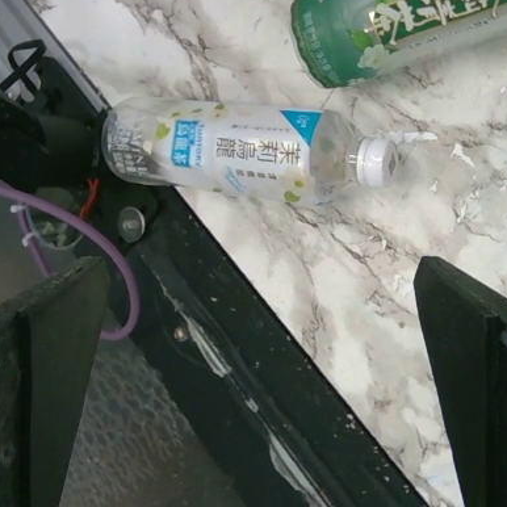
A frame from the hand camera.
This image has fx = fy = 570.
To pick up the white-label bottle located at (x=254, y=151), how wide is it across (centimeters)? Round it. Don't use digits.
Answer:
Six centimetres
